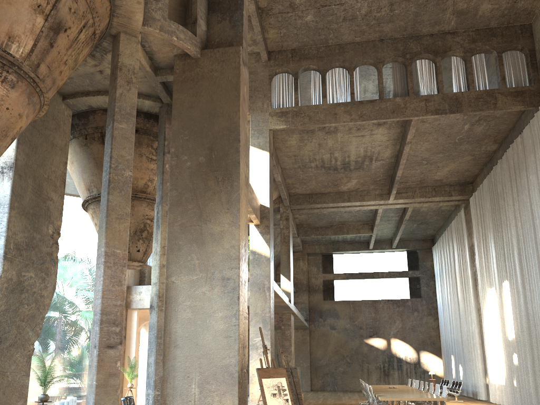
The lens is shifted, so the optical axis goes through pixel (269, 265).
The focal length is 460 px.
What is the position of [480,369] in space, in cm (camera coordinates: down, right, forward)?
(447, 900, 1985)

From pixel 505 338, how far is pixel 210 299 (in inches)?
546

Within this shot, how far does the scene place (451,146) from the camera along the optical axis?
1694 centimetres

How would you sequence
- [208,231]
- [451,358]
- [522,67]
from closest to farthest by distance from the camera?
[208,231] → [522,67] → [451,358]

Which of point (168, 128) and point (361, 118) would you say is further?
point (361, 118)

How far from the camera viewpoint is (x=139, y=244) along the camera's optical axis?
9512 mm

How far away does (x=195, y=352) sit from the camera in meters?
6.36

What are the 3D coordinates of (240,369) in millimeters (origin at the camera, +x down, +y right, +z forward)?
(1424, -400, 6330)

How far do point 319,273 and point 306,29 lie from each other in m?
18.1

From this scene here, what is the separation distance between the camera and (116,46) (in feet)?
22.1

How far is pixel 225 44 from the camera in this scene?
297 inches

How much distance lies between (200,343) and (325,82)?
1095cm

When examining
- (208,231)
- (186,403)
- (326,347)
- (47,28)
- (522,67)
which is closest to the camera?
(47,28)

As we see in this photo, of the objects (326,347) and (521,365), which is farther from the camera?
(326,347)

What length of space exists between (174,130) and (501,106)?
10699 millimetres

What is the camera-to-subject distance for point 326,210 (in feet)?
72.9

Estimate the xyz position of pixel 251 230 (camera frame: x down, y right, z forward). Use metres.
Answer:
(-1.03, -0.56, 13.86)

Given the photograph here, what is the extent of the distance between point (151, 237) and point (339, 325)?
2136 centimetres

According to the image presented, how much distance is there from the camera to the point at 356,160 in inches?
711

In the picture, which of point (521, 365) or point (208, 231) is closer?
point (208, 231)

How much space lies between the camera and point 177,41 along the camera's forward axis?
697cm

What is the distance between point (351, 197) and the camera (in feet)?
69.6

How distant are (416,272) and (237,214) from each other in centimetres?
2472
